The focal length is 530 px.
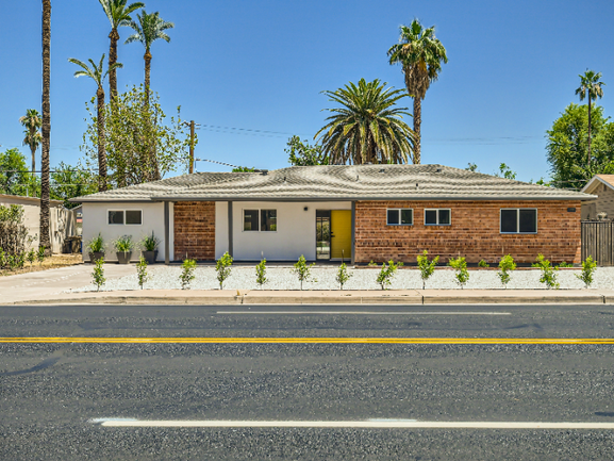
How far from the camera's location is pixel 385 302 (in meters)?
12.4

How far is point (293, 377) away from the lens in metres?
5.97

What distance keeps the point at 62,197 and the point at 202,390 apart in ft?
235

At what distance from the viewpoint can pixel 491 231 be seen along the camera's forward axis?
21348 mm

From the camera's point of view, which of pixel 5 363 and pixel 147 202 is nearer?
pixel 5 363

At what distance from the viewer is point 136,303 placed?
40.9 feet

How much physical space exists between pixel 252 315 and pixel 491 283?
8.41 meters

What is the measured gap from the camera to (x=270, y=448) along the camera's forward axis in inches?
161

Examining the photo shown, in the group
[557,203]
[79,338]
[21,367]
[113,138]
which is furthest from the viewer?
[113,138]

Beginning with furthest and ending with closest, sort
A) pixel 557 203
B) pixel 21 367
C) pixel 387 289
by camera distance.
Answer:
pixel 557 203 → pixel 387 289 → pixel 21 367

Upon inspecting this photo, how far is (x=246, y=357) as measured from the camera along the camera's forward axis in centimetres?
696

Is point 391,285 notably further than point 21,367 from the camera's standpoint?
Yes

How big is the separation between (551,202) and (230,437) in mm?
20124

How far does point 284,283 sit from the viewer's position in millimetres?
15623

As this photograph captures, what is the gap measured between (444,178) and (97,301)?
55.0 ft

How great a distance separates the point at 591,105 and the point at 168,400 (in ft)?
212

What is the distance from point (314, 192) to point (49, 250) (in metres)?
14.6

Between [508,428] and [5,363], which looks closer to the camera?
[508,428]

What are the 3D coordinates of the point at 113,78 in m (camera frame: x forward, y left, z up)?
(34.33, 12.44, 9.78)

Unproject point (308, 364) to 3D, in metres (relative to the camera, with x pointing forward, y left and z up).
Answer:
(6.53, -0.01, -1.65)

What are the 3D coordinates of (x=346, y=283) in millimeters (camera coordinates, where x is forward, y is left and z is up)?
(15694, -1173, -1582)

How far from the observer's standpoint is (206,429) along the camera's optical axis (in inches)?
176

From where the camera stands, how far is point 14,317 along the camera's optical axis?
34.2ft
